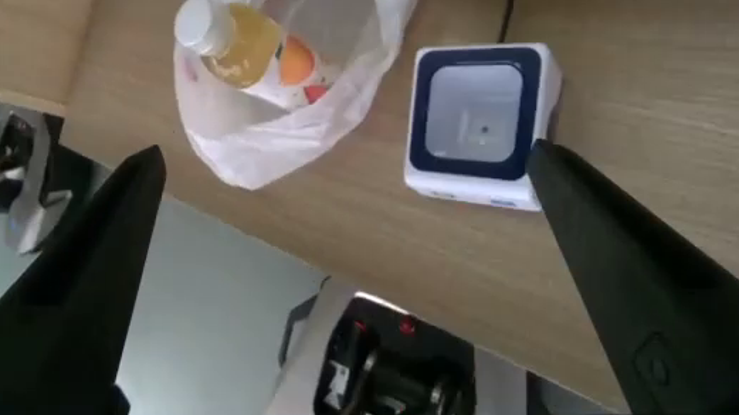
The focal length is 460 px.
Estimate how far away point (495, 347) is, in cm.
35.1
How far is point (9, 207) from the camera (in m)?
1.924
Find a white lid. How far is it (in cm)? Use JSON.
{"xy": [203, 21], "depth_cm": 32.5}
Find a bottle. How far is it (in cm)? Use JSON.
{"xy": [257, 57], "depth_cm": 35.4}
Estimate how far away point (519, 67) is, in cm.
31.2
